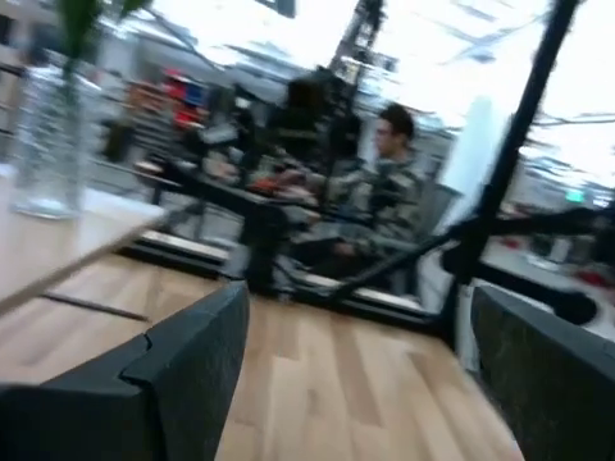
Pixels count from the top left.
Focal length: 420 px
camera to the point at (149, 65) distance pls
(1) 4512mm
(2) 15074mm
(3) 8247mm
(1)
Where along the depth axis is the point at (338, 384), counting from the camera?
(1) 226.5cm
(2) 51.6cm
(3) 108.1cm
(2)
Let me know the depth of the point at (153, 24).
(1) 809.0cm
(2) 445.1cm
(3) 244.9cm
(2)
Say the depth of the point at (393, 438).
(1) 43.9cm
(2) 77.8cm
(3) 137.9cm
(1)
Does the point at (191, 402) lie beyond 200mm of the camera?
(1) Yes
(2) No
(2)
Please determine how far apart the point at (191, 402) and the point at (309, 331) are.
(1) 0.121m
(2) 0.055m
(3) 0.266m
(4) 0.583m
(4)
